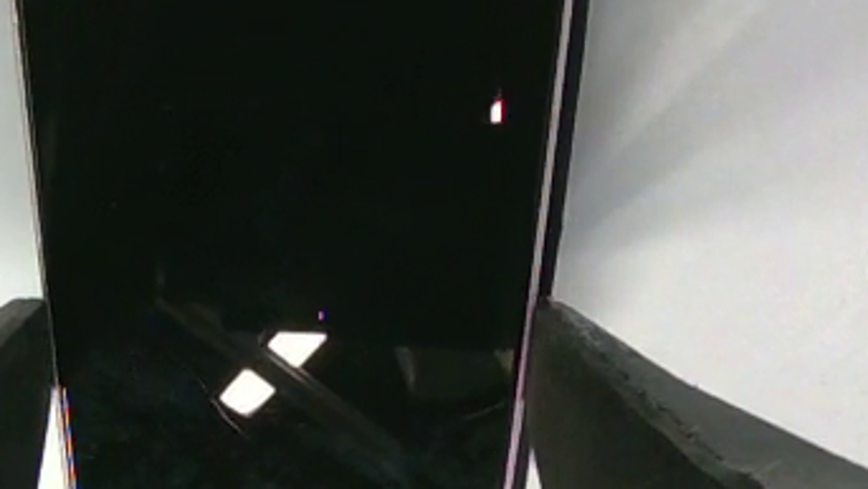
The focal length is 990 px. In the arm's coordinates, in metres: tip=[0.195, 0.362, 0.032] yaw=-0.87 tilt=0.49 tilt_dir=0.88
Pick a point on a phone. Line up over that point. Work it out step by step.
Phone: at (289, 54)
Spot straight below the gripper: (292, 324)
Offset right in the image ~ 0.000 m
Offset up in the image ~ 0.042 m
Image right, in the arm's axes = (cos(yaw), sin(yaw)) = (cos(-0.87), sin(-0.87)) = (0.645, -0.764)
Image up, in the arm's axes = (-sin(yaw), cos(yaw)) = (0.764, 0.645)
Move = offset right * image right + offset up * image up = 0.000 * (0.645, -0.764) + 0.042 * (0.764, 0.645) = (0.032, 0.027) m
New position = tip + move = (0.195, 0.362) + (0.032, 0.027) = (0.227, 0.389) m
Distance to move = sqrt(0.032**2 + 0.027**2) = 0.042 m
Lined up before moving (within 0.02 m)? 0.042 >= 0.02, so no
